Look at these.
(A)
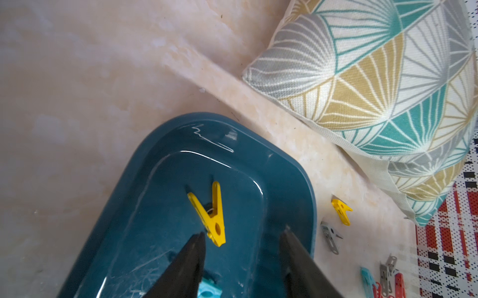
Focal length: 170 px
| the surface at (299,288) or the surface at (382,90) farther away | surface at (382,90) |
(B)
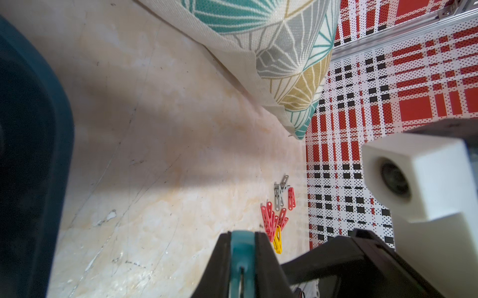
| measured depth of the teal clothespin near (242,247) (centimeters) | 8 |
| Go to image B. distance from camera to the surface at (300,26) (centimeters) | 15 |
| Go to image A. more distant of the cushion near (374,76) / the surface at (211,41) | surface at (211,41) |
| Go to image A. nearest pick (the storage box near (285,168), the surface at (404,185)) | storage box near (285,168) |
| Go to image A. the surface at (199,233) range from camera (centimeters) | 16 |
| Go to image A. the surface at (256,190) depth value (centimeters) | 20 |
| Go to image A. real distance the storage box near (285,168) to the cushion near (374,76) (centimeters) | 10 |
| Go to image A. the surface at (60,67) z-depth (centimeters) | 12 |
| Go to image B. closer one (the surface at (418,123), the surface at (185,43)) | surface at (185,43) |
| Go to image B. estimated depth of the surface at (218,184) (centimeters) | 24 |
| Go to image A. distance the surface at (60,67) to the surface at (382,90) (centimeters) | 26 |
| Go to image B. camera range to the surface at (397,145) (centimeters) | 8 |
